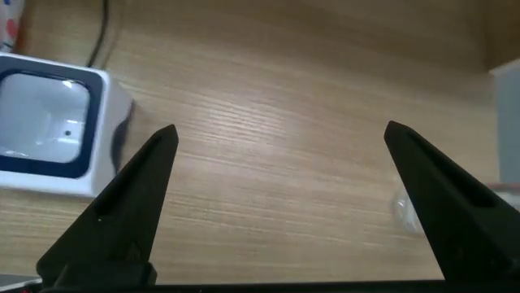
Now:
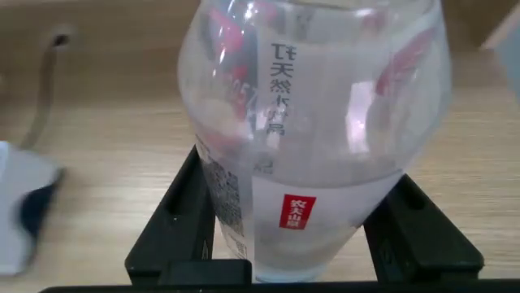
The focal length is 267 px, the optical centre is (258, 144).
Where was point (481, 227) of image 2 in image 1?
hidden
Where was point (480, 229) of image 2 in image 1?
hidden
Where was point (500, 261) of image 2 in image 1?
hidden
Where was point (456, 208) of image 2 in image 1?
hidden
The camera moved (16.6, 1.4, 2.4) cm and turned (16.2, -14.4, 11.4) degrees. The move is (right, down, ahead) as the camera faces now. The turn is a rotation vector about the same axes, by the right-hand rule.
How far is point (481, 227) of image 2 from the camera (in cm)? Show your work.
Same point in image 1: hidden, so can't triangulate
Estimated depth ≈ 22.7 cm
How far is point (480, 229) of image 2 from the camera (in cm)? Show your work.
Same point in image 1: hidden, so can't triangulate
Estimated depth ≈ 22.7 cm
